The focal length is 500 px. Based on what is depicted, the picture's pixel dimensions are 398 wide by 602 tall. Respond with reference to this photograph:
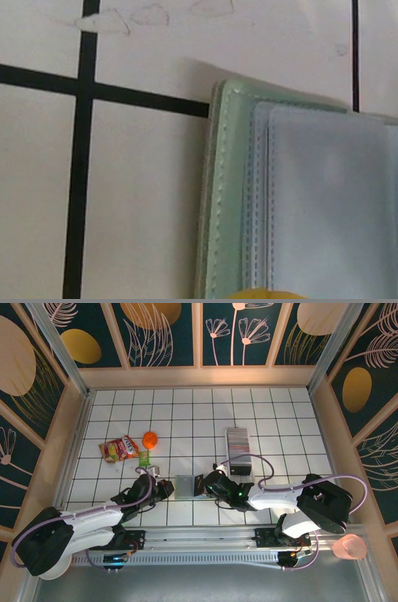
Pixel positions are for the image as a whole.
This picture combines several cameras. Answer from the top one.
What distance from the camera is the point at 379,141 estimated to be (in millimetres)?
160

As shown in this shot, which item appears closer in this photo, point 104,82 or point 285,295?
point 285,295

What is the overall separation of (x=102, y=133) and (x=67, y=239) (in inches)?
0.93

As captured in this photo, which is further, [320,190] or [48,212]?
[320,190]

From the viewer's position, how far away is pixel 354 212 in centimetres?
14.9

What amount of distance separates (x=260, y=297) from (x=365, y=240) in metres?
0.08

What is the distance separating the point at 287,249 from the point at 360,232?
0.03m

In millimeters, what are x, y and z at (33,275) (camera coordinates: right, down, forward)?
(-32, 25, 102)

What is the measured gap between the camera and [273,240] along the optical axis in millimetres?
127

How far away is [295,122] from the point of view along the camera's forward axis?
0.13 m

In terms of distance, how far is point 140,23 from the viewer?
4.72 inches

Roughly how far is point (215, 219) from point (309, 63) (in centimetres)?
6.7

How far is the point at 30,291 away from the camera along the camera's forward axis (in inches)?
3.99

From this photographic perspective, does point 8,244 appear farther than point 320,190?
No

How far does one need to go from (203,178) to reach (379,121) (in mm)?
86

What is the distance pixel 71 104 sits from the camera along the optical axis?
109 mm

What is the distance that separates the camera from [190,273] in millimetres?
124

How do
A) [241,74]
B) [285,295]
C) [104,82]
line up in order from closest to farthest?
1. [285,295]
2. [104,82]
3. [241,74]

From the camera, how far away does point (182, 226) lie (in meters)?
0.12

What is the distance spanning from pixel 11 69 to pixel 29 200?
0.03 meters

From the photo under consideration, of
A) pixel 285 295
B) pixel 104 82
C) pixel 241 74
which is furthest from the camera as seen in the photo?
pixel 241 74

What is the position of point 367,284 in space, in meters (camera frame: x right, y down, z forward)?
(0.052, 0.042, 0.150)

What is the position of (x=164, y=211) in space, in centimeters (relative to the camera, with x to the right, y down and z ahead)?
(-0.8, 1.5, 12.1)
